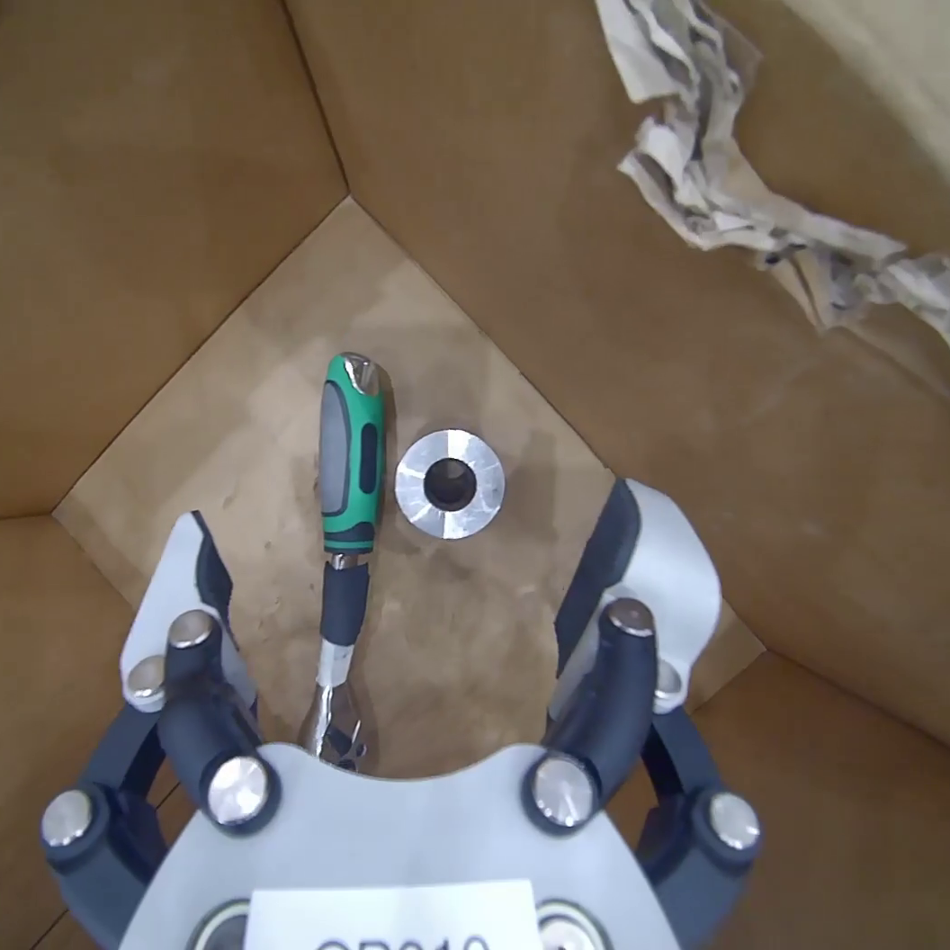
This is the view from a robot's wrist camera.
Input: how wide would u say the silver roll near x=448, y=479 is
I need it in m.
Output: 0.049
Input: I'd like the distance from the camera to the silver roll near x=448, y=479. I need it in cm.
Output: 19.9
